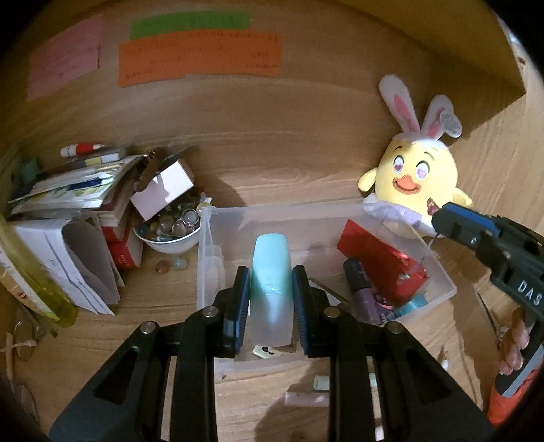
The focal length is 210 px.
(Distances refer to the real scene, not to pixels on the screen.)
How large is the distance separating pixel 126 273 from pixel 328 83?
383mm

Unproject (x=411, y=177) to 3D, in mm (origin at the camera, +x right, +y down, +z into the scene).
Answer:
(214, -64, 262)

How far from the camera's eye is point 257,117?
0.847 ft

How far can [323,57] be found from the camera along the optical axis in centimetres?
21.9

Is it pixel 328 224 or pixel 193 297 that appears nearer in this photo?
pixel 193 297

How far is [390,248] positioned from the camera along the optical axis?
0.224 meters

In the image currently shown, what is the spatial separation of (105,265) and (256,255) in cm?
17.9

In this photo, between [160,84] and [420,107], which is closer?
[160,84]

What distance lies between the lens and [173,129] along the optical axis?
0.231 meters

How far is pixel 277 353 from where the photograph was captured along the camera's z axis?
0.155 m

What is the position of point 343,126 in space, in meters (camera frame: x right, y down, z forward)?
(0.116, -0.151, 0.300)

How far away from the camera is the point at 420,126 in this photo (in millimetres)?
303

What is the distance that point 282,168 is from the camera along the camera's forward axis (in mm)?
321

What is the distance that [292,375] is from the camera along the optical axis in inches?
6.27

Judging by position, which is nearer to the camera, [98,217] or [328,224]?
[98,217]

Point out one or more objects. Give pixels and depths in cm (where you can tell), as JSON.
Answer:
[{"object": "purple bottle", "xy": [360, 289], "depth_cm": 21.5}, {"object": "yellow-green bottle", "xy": [44, 289]}, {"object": "clear plastic bin", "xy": [207, 258]}, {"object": "red packet", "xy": [377, 254], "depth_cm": 23.6}, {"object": "pale teal-capped bottle", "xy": [272, 289], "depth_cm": 10.7}]

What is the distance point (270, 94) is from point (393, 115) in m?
0.219

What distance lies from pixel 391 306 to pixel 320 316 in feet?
0.653
